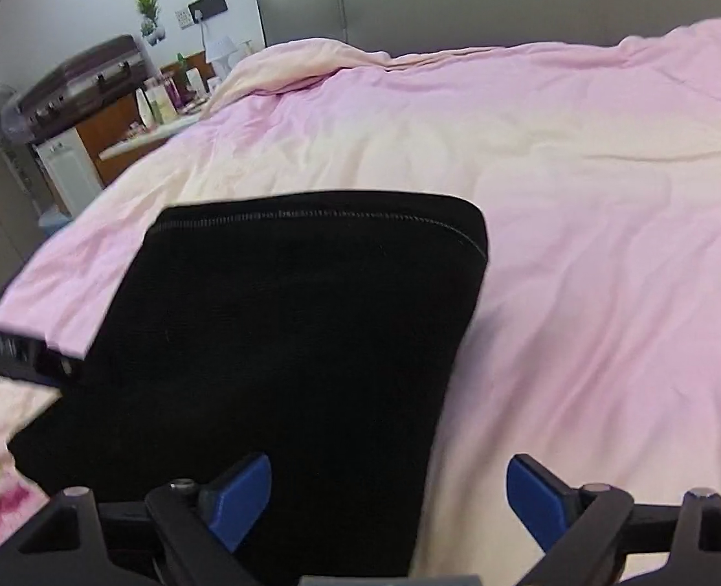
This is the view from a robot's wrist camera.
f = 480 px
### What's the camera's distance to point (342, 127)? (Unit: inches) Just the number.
27.3

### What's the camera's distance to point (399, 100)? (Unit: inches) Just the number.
29.1

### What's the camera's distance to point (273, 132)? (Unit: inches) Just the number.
31.0

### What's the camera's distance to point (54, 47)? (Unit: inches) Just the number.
81.1

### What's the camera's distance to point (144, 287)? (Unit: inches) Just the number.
11.8

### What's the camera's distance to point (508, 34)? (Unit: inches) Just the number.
37.4

